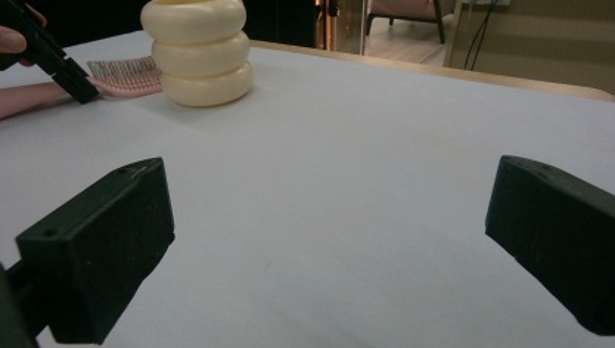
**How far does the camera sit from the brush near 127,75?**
Close to 38.8 cm.

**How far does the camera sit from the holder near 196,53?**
Close to 30.5 cm.

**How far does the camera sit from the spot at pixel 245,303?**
Close to 15.5 cm.

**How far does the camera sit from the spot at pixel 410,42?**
Close to 315.6 cm.

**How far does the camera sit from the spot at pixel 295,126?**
Close to 30.2 cm.

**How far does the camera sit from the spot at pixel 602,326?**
Close to 6.3 cm.

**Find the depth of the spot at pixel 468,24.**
That's 132.4 cm.

